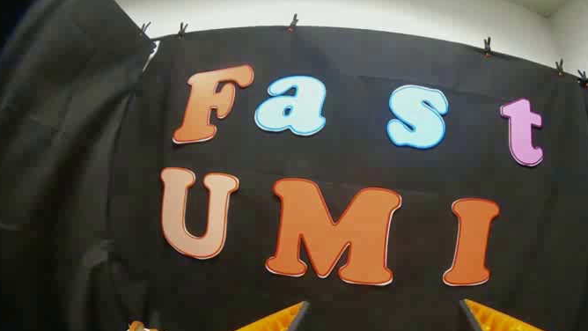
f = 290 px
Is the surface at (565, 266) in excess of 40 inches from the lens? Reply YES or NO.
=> NO.
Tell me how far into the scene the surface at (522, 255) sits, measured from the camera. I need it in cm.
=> The depth is 60.1 centimeters.
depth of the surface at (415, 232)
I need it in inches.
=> It's roughly 27.2 inches from the lens.
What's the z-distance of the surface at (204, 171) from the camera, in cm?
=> Looks like 87.5 centimeters.
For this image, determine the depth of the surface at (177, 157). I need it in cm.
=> It's 91.4 centimeters away.
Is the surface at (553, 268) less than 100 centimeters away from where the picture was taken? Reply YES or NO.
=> YES.
